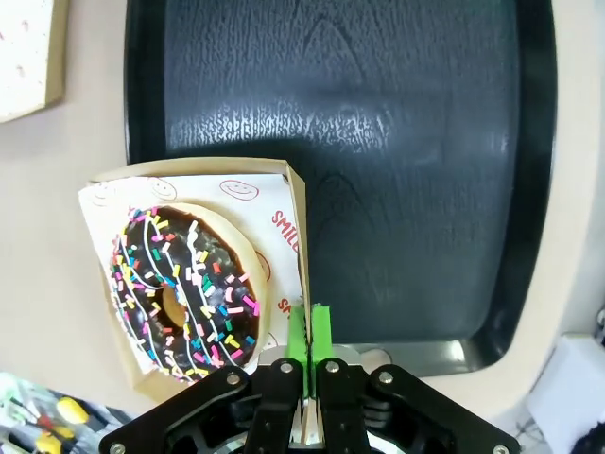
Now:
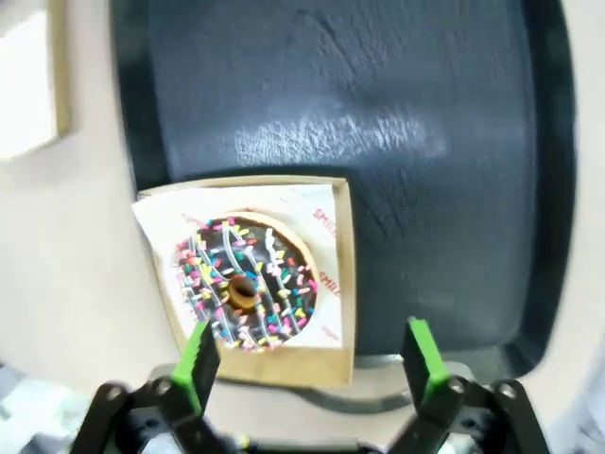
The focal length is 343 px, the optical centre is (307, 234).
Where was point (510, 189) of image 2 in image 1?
[488, 196]
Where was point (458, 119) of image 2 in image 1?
[450, 129]
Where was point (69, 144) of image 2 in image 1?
[60, 113]
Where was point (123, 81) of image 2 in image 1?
[133, 55]
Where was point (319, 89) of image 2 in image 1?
[327, 87]
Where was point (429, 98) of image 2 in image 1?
[426, 108]
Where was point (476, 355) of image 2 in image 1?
[446, 345]
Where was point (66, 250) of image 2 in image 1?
[43, 225]
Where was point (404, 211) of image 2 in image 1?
[392, 207]
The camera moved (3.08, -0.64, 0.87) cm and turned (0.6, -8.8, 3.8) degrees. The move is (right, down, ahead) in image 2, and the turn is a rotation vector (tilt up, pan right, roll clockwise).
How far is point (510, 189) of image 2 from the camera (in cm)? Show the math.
In image 1: (488, 196)
Lens distortion: too large to triangulate
Depth by eye ≈ 19.1 cm
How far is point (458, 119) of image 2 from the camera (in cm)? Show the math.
In image 1: (450, 129)
Lens distortion: too large to triangulate
Depth by eye ≈ 18.4 cm
